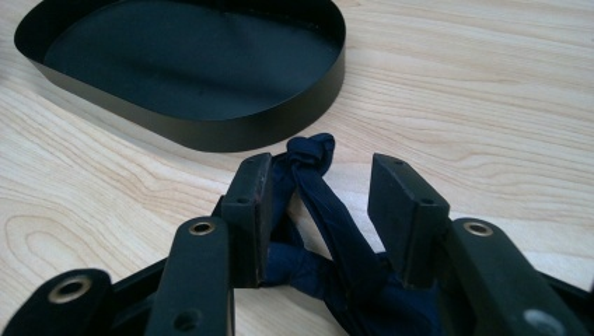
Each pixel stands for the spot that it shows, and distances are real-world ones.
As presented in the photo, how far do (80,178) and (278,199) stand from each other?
13.6cm

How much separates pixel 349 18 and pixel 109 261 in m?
0.251

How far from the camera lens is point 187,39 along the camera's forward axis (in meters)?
0.268

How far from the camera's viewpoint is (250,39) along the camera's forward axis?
0.256 meters

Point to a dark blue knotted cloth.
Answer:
(329, 210)

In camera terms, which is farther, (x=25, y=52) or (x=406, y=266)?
(x=25, y=52)

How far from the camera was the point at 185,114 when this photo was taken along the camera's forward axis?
214mm

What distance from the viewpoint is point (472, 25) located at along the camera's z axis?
0.237 meters

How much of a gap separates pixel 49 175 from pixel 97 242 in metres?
0.072

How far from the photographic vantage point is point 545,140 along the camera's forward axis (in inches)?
6.70

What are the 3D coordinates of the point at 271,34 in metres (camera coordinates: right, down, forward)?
(-0.021, -0.113, 0.256)

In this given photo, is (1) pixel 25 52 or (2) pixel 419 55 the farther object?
(1) pixel 25 52

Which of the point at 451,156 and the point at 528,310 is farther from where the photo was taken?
the point at 451,156

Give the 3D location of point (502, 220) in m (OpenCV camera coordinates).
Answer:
(0.101, 0.026, 0.148)

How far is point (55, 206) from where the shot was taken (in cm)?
18.3

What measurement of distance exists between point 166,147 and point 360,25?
0.600ft

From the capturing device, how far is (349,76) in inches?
8.61

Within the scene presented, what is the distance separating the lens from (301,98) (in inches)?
6.80
